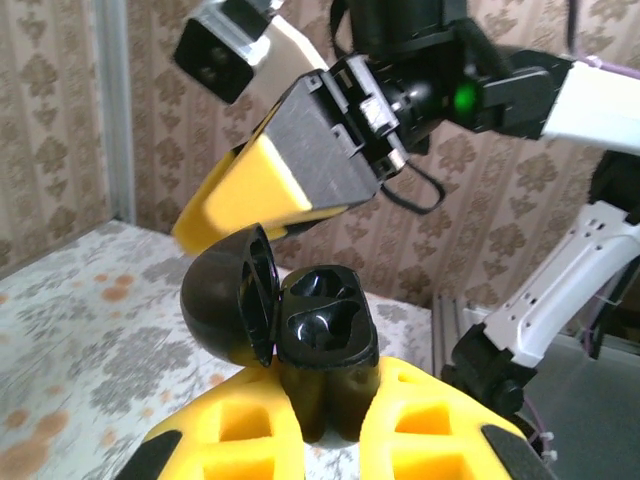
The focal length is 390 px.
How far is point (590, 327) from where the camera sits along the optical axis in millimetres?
713

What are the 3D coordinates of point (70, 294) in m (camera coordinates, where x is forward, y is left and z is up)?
(0.623, 0.408, -0.087)

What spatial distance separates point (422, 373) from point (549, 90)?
0.24 meters

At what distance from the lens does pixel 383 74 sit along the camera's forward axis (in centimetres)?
24.5

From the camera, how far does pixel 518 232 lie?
2.381 ft

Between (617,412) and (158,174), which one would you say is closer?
(617,412)

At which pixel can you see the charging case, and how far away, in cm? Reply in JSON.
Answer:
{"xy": [325, 325], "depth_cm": 8.5}

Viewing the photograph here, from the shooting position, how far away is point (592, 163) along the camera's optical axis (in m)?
0.65

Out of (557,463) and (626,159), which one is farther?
(557,463)

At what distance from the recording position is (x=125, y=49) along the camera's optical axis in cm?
74.7

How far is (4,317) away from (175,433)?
26.21 inches

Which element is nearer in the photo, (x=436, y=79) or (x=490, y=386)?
(x=436, y=79)

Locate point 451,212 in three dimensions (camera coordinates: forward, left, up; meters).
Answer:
(0.739, -0.243, 0.053)

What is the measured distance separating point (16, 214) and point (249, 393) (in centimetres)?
78.9

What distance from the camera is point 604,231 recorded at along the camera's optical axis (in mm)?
406

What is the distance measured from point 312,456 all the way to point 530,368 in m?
0.28

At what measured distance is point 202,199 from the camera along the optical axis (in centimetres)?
19.7

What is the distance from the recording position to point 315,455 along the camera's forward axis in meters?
0.46
